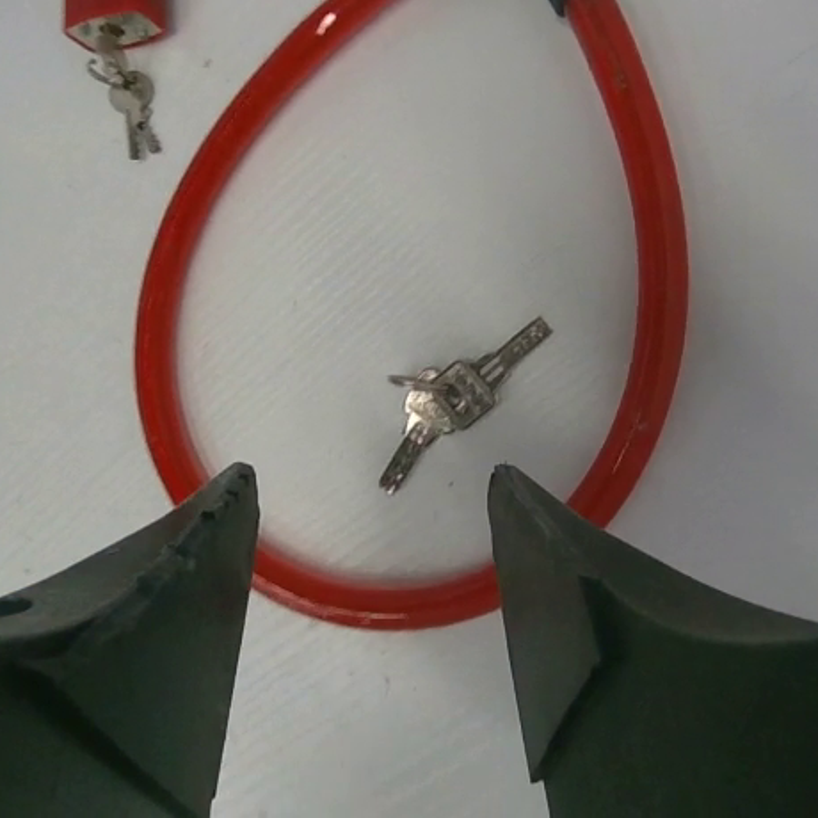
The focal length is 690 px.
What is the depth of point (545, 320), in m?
0.205
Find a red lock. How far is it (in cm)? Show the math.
Position in the image: (120, 0)
Edges: (64, 7), (168, 7)
Apparent span = 168 - 64 = 104 px
Real span: about 3.4 cm
Depth = focal length * real span / apparent span = 690 * 3.4 / 104 = 22.6 cm
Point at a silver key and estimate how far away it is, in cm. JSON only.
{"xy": [452, 399], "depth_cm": 21.0}
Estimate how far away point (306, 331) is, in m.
0.226
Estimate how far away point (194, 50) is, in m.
0.239
